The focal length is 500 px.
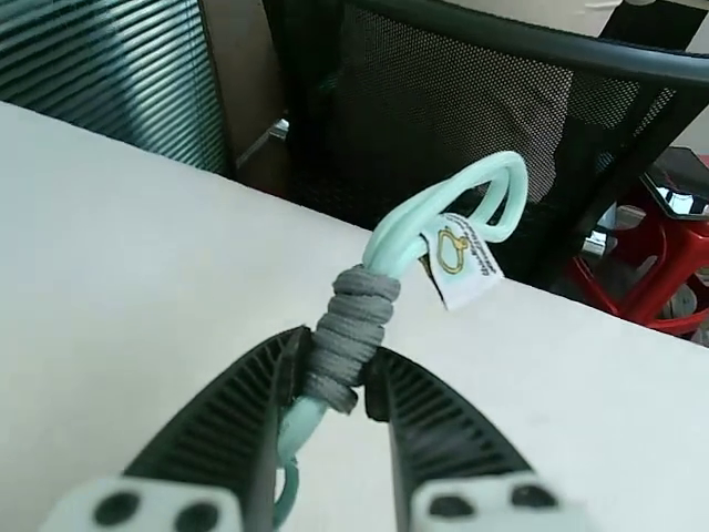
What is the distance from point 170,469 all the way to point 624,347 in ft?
1.322

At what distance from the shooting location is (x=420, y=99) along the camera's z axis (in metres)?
0.563

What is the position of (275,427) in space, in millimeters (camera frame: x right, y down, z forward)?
(-18, 33, 102)

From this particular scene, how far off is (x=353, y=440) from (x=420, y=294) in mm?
134

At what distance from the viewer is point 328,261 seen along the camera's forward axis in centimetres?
41.7

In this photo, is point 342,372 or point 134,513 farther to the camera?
point 342,372

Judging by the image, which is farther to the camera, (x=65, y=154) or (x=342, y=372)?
(x=65, y=154)

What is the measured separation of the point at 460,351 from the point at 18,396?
0.970 feet

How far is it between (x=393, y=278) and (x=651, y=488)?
0.306m

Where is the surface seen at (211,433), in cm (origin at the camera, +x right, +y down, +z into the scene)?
(-2.8, 3.0, 9.1)

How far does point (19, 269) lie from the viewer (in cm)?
36.8

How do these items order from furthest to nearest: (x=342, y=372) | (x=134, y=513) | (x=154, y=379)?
(x=154, y=379), (x=342, y=372), (x=134, y=513)

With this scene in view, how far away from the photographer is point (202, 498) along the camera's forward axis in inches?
2.88

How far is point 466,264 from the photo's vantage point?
6.09 inches

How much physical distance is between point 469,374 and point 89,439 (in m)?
0.252

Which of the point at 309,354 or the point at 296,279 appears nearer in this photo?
the point at 309,354

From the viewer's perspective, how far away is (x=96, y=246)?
0.392 m

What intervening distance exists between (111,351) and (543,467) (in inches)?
11.78

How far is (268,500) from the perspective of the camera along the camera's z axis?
0.300ft

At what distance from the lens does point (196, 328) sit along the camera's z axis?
359mm

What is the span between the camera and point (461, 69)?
1.704 feet

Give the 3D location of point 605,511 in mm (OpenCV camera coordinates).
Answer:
(154, 157, 320)

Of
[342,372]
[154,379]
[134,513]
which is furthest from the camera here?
[154,379]
